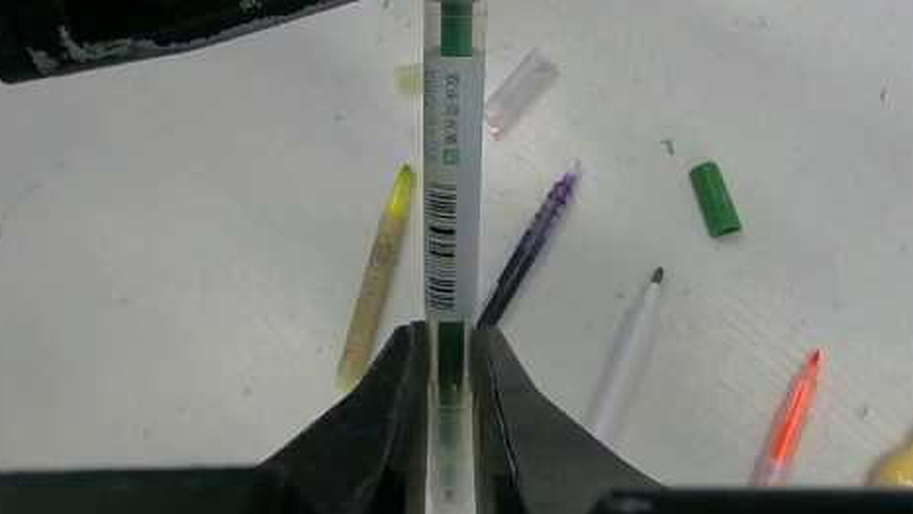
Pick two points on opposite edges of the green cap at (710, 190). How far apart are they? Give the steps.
True size ≈ 3.0 cm
Edge pixels: (701, 166), (727, 234)
Size in pixels = √((727 − 701)² + (234 − 166)²) = 73 px
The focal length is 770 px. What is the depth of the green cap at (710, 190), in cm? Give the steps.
Distance = focal length × true size ÷ size in pixels = 770 × 3.0 ÷ 73 = 31.6 cm
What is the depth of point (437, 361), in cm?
13.9
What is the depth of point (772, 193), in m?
0.32
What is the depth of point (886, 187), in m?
0.31
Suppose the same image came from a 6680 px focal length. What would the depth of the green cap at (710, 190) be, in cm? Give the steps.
Distance = focal length × true size ÷ size in pixels = 6680 × 3.0 ÷ 73 = 274.5 cm
